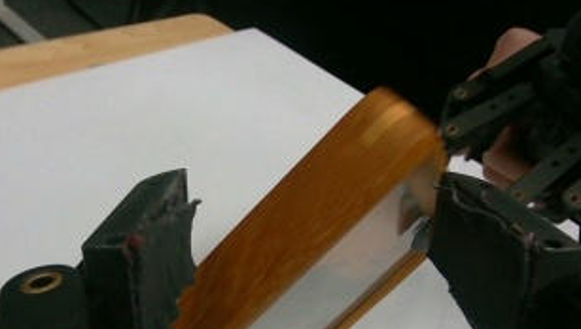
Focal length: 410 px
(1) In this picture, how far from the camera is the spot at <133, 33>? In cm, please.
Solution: 52.8 cm
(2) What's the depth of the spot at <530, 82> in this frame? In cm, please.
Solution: 20.7 cm
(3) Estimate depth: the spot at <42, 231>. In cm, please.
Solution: 25.5 cm
